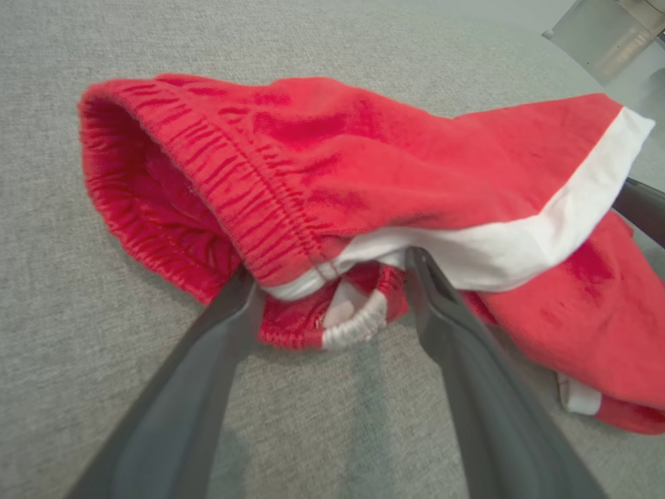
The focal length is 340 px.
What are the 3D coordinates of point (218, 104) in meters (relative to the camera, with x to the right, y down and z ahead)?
(-0.031, -0.040, 0.092)

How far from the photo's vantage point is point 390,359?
0.426ft

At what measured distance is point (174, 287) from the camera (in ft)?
0.370

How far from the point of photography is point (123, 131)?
9.3 cm

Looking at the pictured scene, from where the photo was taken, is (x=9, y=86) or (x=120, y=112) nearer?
(x=120, y=112)

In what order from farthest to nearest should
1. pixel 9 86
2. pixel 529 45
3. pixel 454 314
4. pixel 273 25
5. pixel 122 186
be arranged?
1. pixel 529 45
2. pixel 273 25
3. pixel 9 86
4. pixel 122 186
5. pixel 454 314

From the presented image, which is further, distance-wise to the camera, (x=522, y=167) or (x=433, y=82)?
(x=433, y=82)

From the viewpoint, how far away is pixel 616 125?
155mm

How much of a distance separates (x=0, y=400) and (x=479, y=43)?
1.337 ft

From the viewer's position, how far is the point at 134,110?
80 mm

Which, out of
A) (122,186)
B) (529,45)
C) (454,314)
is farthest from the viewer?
(529,45)

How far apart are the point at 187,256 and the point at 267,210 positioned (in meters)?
0.044

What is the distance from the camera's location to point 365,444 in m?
0.114

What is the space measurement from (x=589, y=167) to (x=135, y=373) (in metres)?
0.184

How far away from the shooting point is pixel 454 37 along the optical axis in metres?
0.303

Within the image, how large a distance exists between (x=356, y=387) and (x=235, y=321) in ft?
0.203

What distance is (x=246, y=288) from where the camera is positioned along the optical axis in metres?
0.085

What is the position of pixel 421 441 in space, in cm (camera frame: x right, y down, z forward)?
(3.2, 6.8, 12.2)

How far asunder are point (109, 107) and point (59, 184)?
0.046m

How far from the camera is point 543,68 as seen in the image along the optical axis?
34.8 cm

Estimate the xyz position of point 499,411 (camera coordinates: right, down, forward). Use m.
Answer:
(0.031, 0.030, 0.063)

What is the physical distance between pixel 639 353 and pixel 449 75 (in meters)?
0.215

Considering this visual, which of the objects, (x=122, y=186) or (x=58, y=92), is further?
(x=58, y=92)
